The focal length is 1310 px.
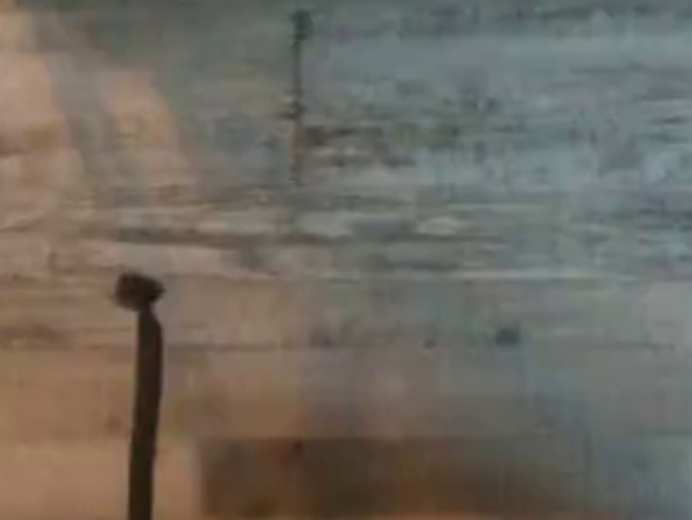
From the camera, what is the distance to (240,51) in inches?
38.16

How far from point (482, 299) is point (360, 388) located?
0.358 feet

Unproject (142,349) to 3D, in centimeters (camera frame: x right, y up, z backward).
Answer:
(-14.7, -6.5, -95.6)

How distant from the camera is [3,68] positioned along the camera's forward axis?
3.213 ft

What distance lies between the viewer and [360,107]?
3.150ft

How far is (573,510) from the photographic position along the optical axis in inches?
36.49

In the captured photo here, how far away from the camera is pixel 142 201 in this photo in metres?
0.965

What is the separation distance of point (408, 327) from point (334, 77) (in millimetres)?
192

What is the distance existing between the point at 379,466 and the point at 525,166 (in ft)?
0.791

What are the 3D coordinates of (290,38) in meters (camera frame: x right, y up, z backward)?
(-0.041, 0.164, -0.968)

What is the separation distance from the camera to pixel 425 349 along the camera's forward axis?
37.16 inches

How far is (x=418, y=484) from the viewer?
935mm

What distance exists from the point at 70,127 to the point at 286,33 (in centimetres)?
17.3

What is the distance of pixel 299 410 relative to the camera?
945 mm

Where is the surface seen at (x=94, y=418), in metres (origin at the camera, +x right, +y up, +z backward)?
(-0.181, -0.114, -0.954)

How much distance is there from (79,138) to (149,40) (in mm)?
89

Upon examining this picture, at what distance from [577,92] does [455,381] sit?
22.9 cm

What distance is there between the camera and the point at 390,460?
938 mm
